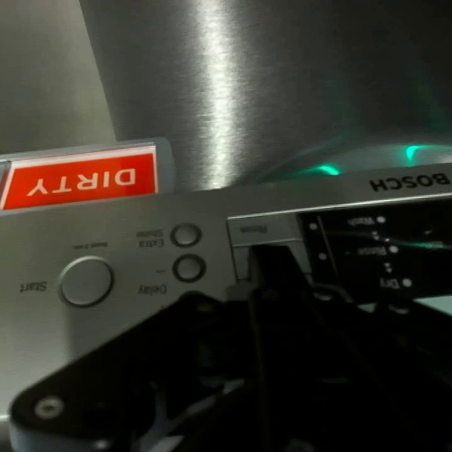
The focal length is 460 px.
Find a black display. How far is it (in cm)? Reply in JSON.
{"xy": [445, 238], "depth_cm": 18.6}
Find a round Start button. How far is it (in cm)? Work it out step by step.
Location: (85, 281)
Edge pixels: (58, 284), (114, 279)
Size in pixels = √((114 − 58)² + (284 − 279)²) = 56 px
Actual size ≈ 2.3 cm
Depth = focal length × actual size ÷ size in pixels = 460 × 2.3 ÷ 56 = 18.9 cm
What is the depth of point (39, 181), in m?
0.238
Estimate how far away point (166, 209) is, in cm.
20.4
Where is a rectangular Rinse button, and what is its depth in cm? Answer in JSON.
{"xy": [263, 230], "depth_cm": 19.3}
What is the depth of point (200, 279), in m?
0.181
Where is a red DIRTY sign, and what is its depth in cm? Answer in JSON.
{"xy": [78, 179], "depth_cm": 23.7}
